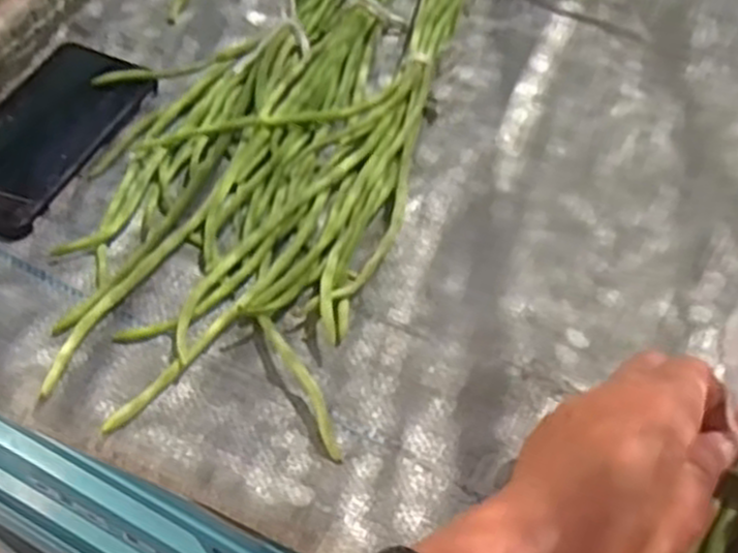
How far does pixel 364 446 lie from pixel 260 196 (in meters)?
0.183

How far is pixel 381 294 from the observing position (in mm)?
483

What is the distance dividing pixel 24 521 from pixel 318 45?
0.464m

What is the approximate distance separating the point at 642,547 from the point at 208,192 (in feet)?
1.058

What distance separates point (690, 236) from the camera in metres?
0.538

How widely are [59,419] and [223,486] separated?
96 millimetres

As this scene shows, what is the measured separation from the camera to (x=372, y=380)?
44.3 centimetres

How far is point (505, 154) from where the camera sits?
1.911 feet

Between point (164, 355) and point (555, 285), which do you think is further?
point (555, 285)

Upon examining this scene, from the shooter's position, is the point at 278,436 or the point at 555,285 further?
the point at 555,285

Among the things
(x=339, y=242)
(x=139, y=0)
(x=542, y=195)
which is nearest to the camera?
(x=339, y=242)

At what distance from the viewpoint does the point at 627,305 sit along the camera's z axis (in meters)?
0.496

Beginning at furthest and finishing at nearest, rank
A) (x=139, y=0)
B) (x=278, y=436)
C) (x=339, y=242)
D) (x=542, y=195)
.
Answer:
(x=139, y=0)
(x=542, y=195)
(x=339, y=242)
(x=278, y=436)

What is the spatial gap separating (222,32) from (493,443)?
0.384m

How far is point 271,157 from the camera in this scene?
0.540m

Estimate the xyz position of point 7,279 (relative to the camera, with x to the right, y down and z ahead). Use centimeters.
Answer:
(-21.0, 0.1, 46.1)

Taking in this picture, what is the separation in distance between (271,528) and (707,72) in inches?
18.97

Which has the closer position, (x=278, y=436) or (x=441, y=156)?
(x=278, y=436)

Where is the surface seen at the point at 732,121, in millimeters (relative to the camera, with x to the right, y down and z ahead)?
(241, -99, 626)

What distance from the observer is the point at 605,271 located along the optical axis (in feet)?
1.690

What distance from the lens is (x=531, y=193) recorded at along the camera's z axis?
0.556m

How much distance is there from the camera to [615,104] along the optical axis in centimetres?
63.4

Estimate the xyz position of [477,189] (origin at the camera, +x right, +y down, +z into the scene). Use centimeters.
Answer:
(6.5, -5.1, 55.4)
